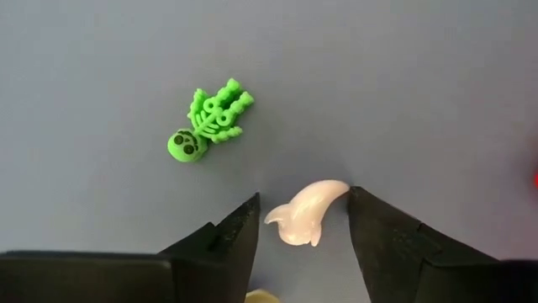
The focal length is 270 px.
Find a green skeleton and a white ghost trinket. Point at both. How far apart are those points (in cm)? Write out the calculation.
Green skeleton: at (208, 125), depth ≈ 9.3 cm
White ghost trinket: at (304, 220), depth ≈ 10.0 cm
Difference in the image plane ≈ 4.8 cm
Depth difference = 10.0 − 9.3 = 0.7 cm
Total distance = √(difference in the image plane² + depth difference²) = √(4.8² + 0.7²) = 4.9 cm
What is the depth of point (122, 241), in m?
0.107
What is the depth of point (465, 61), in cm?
10.2
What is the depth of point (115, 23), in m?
0.099
